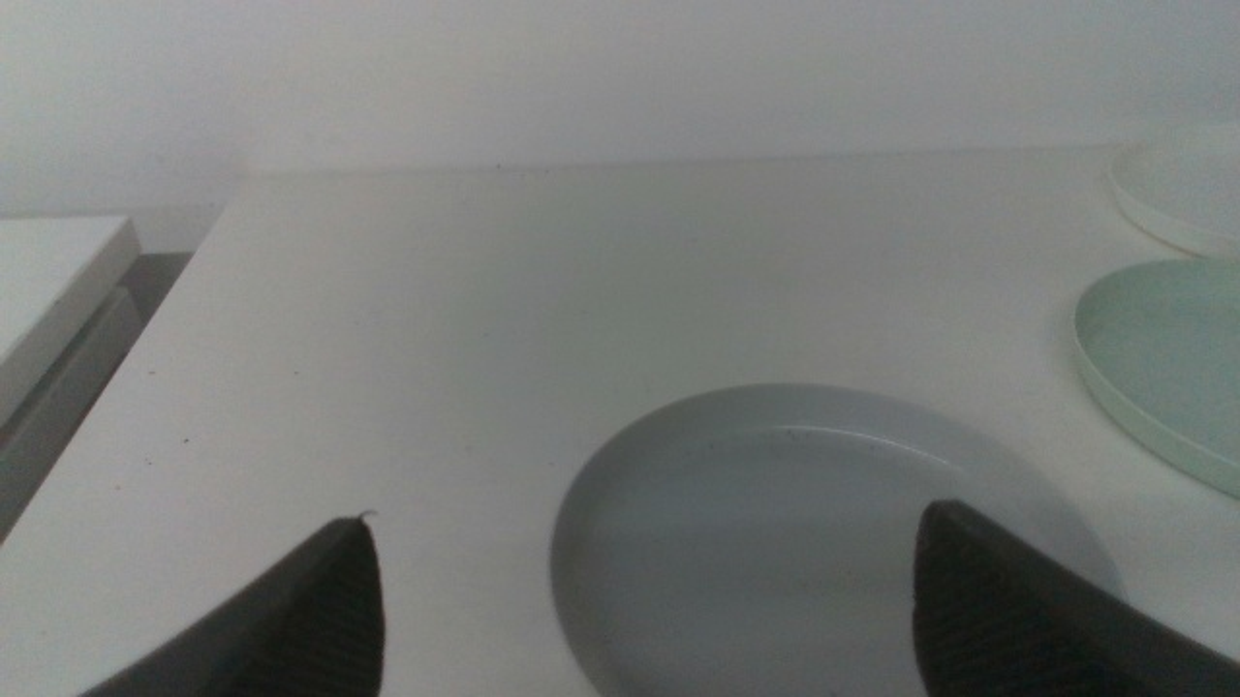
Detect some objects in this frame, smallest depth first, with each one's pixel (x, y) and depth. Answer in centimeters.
1. white plate: [746, 541], 31.6 cm
2. light green plate: [1159, 341], 42.0 cm
3. white plate: [1182, 186], 56.2 cm

